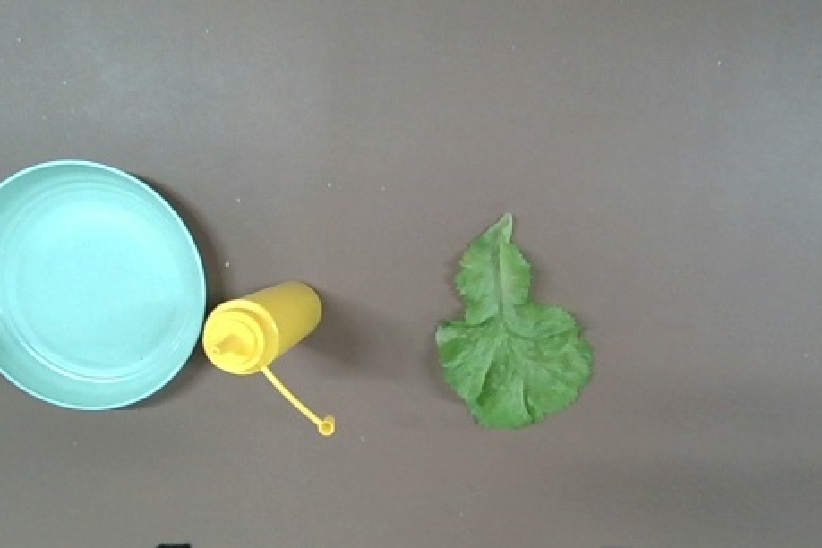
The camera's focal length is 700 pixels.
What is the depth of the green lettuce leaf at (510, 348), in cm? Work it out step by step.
Real size ≈ 14.0 cm
Edge pixels: (460, 267), (549, 412)
Size in pixels = sqrt((549 - 460)^2 + (412 - 267)^2) = 170 px
Distance from the camera = focal length * real size / size in pixels = 700 * 14.0 / 170 = 57.6 cm
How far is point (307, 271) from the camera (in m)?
0.563
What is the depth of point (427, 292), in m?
0.564
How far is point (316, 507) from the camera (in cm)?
59.5
